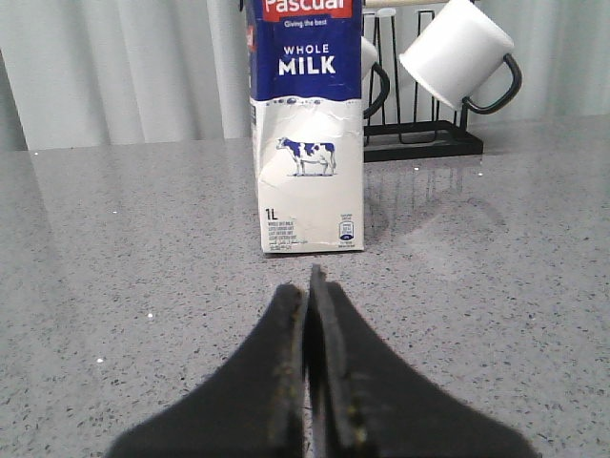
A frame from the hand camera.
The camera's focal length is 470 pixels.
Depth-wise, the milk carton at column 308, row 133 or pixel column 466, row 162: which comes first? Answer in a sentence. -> Measured from the camera, the closer of the milk carton at column 308, row 133 and pixel column 466, row 162 is the milk carton at column 308, row 133.
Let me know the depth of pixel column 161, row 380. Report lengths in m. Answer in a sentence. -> Along the camera's viewing axis, pixel column 161, row 380 is 0.232 m out.
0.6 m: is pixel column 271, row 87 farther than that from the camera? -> No
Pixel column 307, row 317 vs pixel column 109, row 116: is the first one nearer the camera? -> Yes
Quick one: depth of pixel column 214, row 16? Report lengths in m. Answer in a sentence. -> The distance between the lens and pixel column 214, row 16 is 0.638 m.
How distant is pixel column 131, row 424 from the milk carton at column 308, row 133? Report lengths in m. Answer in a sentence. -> The distance of the milk carton at column 308, row 133 from pixel column 131, row 424 is about 0.191 m.
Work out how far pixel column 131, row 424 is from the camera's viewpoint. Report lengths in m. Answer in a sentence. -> The camera depth at pixel column 131, row 424 is 0.208 m.
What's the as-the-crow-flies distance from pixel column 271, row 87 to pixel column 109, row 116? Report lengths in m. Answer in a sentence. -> The distance from pixel column 271, row 87 to pixel column 109, row 116 is 0.495 m.
